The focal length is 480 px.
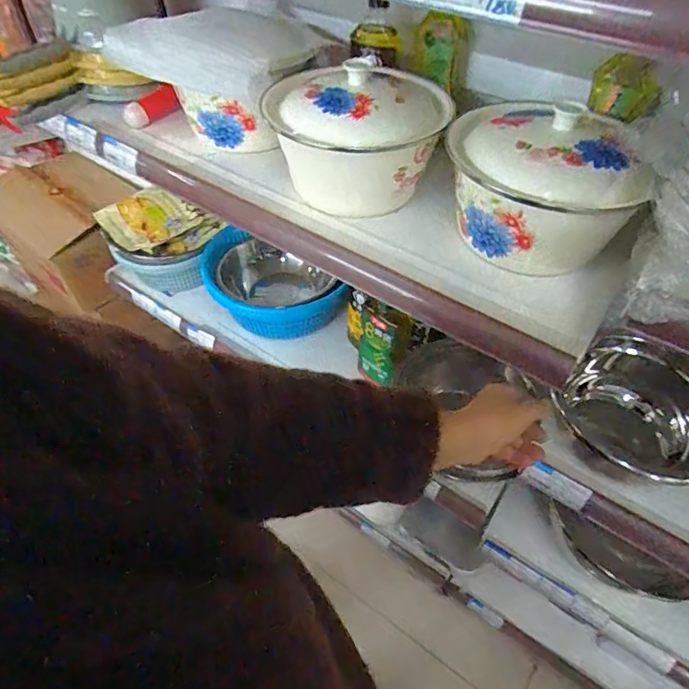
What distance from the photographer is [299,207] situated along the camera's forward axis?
59.7cm

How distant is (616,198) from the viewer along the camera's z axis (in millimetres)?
453

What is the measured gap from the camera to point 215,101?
0.649 meters

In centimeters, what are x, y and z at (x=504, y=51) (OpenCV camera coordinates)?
(22.4, -41.0, 67.3)

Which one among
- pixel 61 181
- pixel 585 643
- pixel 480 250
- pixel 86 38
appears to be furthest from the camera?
pixel 61 181

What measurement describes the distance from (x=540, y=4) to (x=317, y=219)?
0.323m

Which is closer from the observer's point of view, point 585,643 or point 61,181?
point 585,643

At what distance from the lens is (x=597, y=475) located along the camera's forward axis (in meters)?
0.593

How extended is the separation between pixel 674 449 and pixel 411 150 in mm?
474

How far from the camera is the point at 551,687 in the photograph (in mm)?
1038

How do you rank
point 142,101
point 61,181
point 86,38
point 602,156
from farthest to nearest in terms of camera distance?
1. point 61,181
2. point 142,101
3. point 86,38
4. point 602,156

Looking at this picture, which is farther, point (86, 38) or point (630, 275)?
point (86, 38)

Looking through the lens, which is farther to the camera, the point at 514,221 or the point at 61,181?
the point at 61,181

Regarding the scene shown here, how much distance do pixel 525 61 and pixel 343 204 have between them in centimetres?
35.9

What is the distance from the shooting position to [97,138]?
0.756 m

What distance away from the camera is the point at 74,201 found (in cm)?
119.6

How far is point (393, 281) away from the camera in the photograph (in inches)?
21.59

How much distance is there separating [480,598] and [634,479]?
1.999ft

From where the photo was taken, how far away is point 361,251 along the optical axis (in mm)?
558

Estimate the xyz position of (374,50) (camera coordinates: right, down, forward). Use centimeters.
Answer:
(4.2, -40.6, 66.3)

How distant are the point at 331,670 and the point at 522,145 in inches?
19.92

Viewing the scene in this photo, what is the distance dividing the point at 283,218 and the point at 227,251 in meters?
0.492

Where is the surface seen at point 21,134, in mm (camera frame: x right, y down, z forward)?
(-882, -572, 1311)
